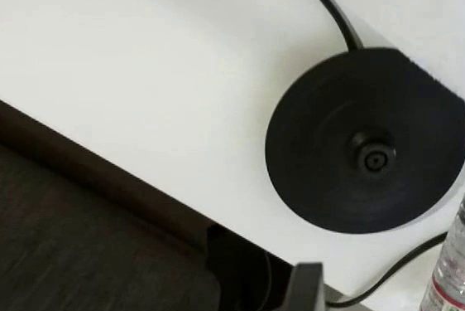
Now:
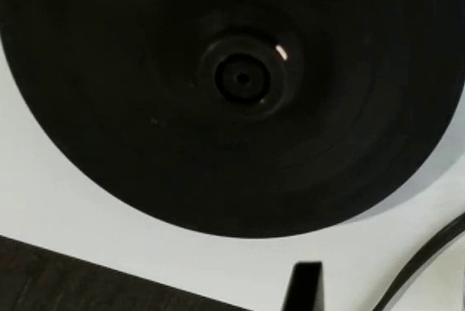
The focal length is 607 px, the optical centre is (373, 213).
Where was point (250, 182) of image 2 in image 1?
[350, 204]
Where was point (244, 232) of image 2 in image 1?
[336, 229]
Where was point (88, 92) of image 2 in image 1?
[296, 151]
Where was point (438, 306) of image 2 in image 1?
[405, 288]
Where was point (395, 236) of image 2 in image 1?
[400, 244]
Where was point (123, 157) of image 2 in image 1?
[297, 183]
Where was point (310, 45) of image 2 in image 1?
[401, 149]
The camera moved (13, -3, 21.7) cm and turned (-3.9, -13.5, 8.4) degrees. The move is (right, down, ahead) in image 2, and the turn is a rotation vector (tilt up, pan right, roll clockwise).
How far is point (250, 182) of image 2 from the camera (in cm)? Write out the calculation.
Match in image 1: (350, 204)
Lens distortion: small
With the camera's turn undone = (350, 204) rotated by (3.9, 13.5, -8.4) degrees = (490, 155)
Shift in x = 490 - 250 = 240 px
Pixels from centre = 490 - 373 = 117 px
Depth = (focal length * move right - pixels from centre * move ahead) / shift = (607 * 13 - 117 * 21.7) / 240 = (7891 - 2538.9) / 240 = 5352.1 / 240 = 22.3 cm
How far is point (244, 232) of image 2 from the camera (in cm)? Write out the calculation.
Match in image 1: (336, 229)
Lens distortion: small
With the camera's turn undone = (336, 229) rotated by (3.9, 13.5, -8.4) degrees = (479, 182)
Shift in x = 479 - 244 = 235 px
Pixels from centre = 479 - 373 = 106 px
Depth = (focal length * move right - pixels from centre * move ahead) / shift = (607 * 13 - 106 * 21.7) / 235 = (7891 - 2300.2) / 235 = 5590.8 / 235 = 23.8 cm
